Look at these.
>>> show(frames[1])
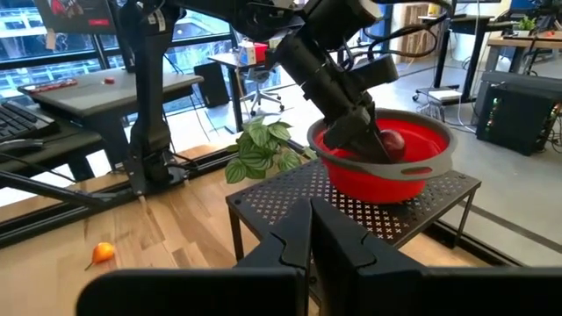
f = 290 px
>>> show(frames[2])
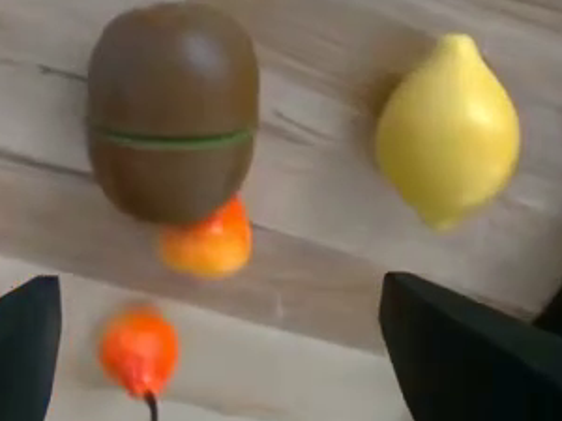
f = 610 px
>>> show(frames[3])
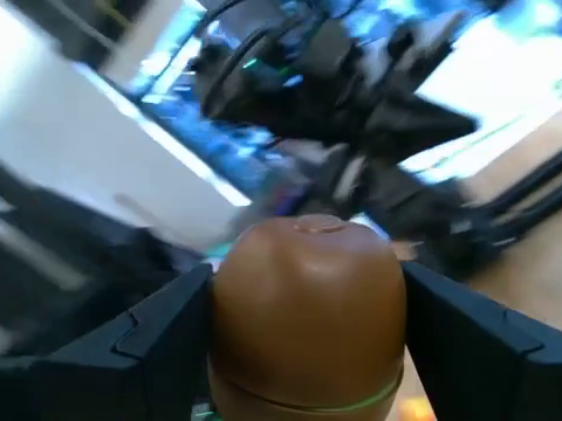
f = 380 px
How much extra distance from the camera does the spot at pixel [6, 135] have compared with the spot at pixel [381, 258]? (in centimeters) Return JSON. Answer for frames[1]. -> {"estimate_cm": 76.3}
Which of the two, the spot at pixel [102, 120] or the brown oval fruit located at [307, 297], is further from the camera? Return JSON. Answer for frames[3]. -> {"estimate": "spot at pixel [102, 120]"}
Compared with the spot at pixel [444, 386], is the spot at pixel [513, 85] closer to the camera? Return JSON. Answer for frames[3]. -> {"estimate": false}
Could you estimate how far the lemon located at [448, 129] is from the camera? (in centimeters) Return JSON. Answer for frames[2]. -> {"estimate_cm": 20.0}
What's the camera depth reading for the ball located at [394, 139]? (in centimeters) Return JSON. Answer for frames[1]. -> {"estimate_cm": 38.0}
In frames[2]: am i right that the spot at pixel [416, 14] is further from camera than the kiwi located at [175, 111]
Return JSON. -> {"estimate": true}
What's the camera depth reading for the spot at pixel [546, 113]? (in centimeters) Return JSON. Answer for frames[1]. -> {"estimate_cm": 224.6}
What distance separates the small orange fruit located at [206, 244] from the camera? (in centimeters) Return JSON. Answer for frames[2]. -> {"estimate_cm": 20.3}
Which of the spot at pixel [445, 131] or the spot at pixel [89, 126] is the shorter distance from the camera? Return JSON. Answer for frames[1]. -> {"estimate": "spot at pixel [445, 131]"}
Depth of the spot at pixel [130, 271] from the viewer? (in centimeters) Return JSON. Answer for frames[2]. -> {"estimate_cm": 23.4}
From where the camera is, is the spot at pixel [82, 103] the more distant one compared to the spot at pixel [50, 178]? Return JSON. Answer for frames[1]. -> {"estimate": true}
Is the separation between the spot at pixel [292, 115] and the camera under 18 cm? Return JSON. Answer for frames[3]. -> {"estimate": false}
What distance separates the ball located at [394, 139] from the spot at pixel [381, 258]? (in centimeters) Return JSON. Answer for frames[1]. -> {"estimate_cm": 34.6}
